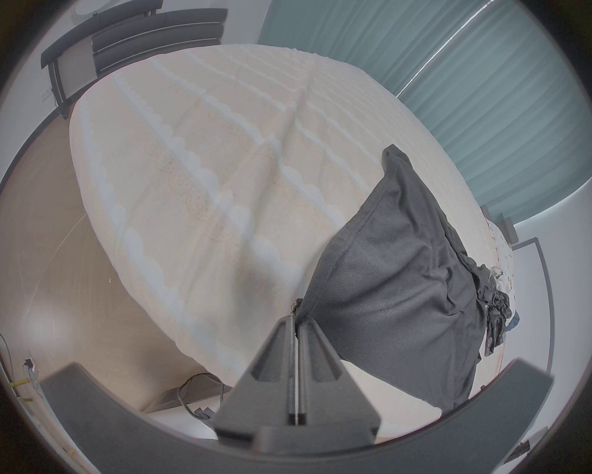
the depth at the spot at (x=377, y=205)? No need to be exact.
~18 cm.
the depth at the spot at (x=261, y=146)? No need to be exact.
~15 cm.
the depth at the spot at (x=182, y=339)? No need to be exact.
~9 cm.
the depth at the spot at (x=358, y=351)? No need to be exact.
~13 cm.
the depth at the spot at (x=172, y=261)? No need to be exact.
~9 cm.
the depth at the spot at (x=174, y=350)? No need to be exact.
~8 cm.
